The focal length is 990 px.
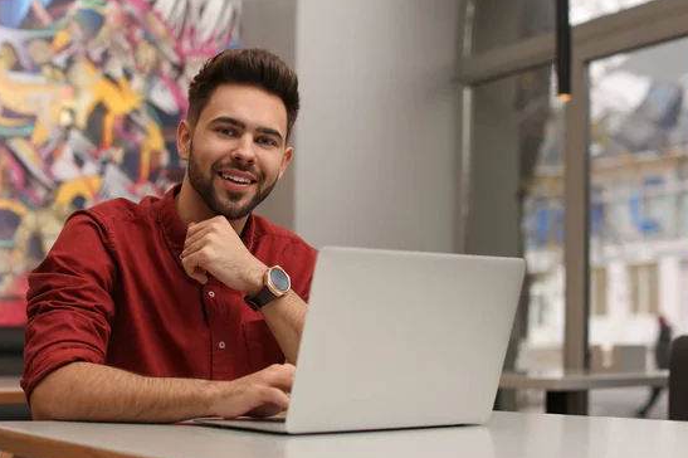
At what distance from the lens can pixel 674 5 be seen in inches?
183

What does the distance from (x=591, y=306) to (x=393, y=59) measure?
6.07ft

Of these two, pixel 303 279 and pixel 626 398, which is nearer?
pixel 303 279

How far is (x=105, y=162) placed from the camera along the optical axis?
17.6 feet

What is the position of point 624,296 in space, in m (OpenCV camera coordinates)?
(1.39, 0.33, 4.93)

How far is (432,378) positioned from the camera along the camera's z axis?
140cm

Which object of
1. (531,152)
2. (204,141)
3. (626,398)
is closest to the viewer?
(204,141)

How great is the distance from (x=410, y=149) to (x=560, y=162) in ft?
3.09

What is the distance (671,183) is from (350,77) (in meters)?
1.94

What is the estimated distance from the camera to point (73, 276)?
177 cm

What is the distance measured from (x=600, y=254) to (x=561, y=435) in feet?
12.8

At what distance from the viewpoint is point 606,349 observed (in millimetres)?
4907

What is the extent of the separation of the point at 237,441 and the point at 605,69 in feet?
14.1

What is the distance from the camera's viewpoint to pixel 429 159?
19.6 ft

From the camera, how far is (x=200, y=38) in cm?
576

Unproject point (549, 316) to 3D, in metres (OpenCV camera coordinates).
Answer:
(1.12, 0.48, 5.42)

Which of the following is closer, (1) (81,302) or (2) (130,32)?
(1) (81,302)

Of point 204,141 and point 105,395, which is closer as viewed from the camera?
point 105,395

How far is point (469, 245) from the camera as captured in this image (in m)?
6.04

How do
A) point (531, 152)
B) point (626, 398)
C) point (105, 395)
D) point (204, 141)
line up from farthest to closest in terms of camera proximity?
point (531, 152), point (626, 398), point (204, 141), point (105, 395)

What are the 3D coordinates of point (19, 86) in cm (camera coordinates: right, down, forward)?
(-168, -74, 514)

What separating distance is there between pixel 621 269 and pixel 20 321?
10.0 feet

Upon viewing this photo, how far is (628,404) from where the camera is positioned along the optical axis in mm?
4752
